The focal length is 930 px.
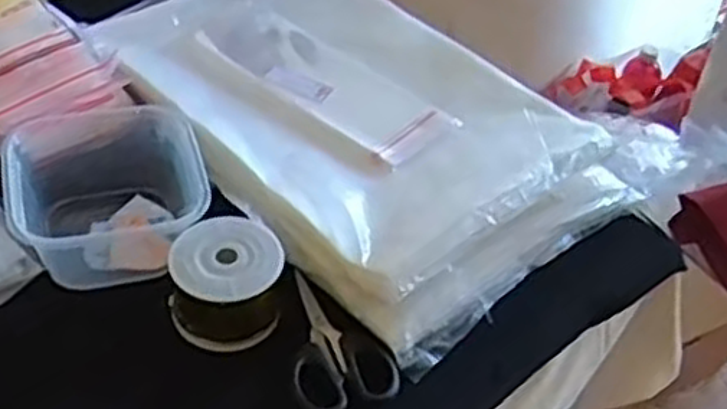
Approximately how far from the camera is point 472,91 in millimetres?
724

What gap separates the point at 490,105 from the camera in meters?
0.713

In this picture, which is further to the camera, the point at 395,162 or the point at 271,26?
the point at 271,26

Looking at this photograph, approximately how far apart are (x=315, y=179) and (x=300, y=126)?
0.062 m

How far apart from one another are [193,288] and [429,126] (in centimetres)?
23.5

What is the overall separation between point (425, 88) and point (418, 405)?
10.52 inches

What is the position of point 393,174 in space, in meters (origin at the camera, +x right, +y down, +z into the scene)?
(0.021, -0.021, 0.644)

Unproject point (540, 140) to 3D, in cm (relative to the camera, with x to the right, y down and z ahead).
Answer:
(12.8, -4.7, 67.2)

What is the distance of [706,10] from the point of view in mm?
1828

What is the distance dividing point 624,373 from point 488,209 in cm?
24.4

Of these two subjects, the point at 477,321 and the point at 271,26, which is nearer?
the point at 477,321

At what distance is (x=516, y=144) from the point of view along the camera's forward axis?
67.0 centimetres

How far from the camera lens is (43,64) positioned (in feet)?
2.217

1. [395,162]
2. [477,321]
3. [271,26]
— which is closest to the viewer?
[477,321]

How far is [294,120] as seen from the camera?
685mm

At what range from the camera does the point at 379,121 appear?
68.8 cm

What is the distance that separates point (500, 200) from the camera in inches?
24.36

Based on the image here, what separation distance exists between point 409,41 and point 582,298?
256 millimetres

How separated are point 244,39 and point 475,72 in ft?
0.614

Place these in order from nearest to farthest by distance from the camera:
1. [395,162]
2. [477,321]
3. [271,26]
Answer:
[477,321]
[395,162]
[271,26]

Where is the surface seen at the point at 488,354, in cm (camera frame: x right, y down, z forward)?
(8.0, 9.5, 59.3)

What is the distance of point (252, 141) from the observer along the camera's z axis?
654 mm
